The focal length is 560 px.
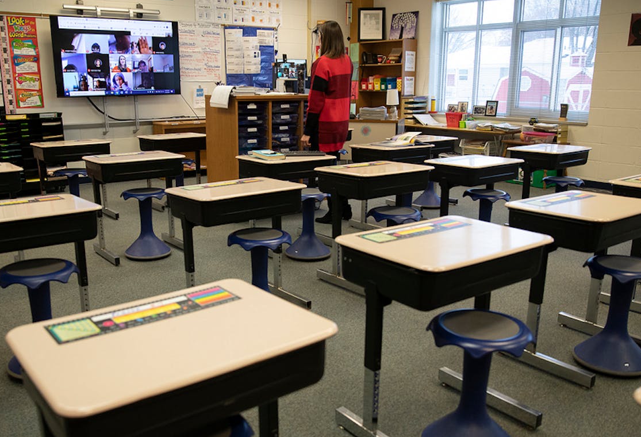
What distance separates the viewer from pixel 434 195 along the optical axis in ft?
20.2

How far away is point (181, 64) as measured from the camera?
25.3 feet

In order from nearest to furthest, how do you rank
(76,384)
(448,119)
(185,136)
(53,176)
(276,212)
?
(76,384) < (276,212) < (185,136) < (53,176) < (448,119)

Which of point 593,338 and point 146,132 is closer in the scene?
point 593,338

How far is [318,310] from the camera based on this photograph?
3397mm

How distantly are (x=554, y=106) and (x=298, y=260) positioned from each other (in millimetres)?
4882

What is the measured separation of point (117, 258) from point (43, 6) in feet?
13.0

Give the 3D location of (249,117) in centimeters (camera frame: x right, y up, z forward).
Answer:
(-71, 100, 559)

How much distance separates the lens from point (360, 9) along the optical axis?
917 centimetres

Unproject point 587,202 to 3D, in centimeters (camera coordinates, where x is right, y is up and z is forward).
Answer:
(131, 8, 286)

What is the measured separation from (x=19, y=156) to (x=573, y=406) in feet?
20.2

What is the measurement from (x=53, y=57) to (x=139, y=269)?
12.6 ft

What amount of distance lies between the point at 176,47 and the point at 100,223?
12.7 ft

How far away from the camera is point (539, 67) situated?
303 inches

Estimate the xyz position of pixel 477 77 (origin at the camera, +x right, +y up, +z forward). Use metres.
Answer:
(2.26, 2.04, 8.42)

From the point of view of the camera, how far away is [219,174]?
5.66m

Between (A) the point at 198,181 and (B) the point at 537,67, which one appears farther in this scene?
(B) the point at 537,67

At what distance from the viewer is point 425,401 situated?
8.04ft

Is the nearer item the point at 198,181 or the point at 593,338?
the point at 593,338

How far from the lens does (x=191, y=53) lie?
25.5ft

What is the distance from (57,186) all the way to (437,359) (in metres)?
5.51

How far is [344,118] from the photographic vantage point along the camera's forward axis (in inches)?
195

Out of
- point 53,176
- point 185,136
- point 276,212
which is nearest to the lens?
point 276,212
